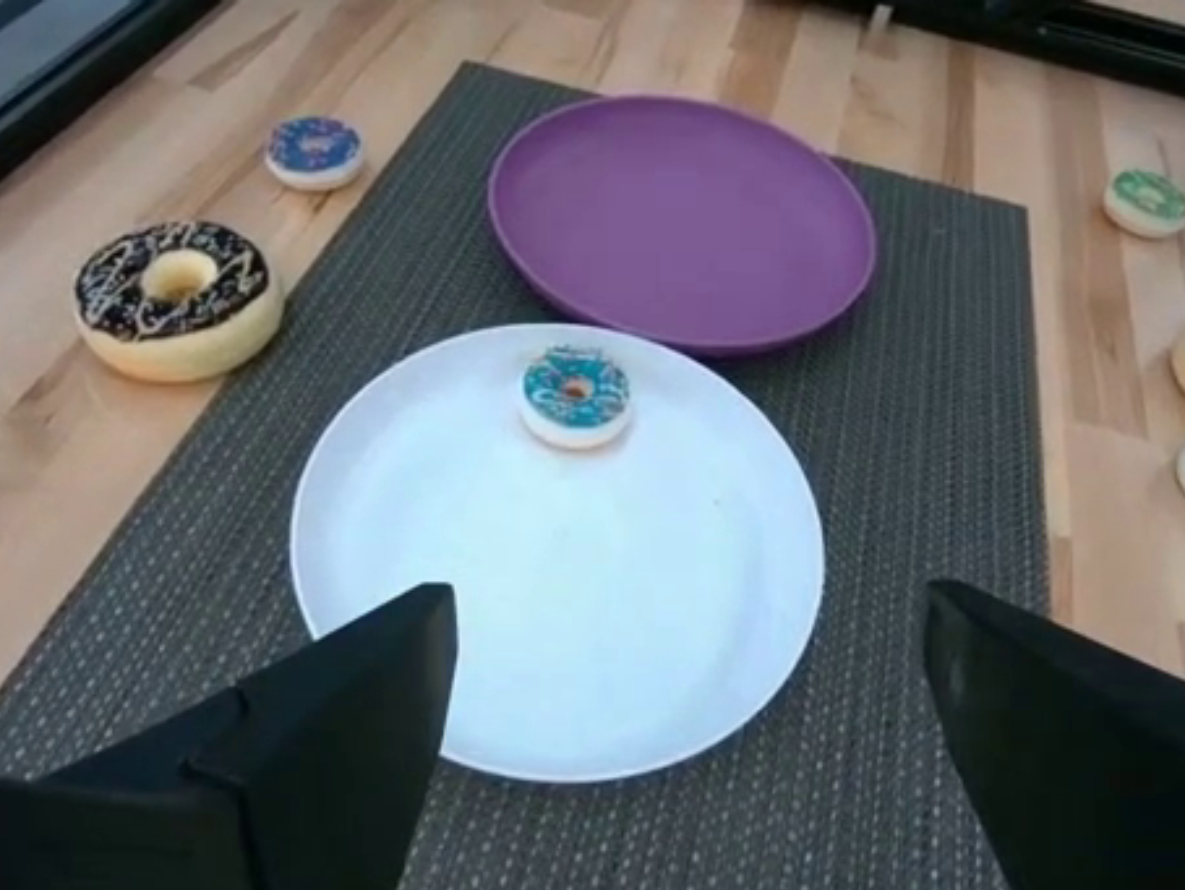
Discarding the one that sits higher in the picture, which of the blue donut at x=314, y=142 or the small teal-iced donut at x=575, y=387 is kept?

the small teal-iced donut

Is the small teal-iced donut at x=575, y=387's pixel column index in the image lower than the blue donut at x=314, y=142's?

no

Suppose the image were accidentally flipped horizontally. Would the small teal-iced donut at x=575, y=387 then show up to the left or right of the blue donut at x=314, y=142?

left

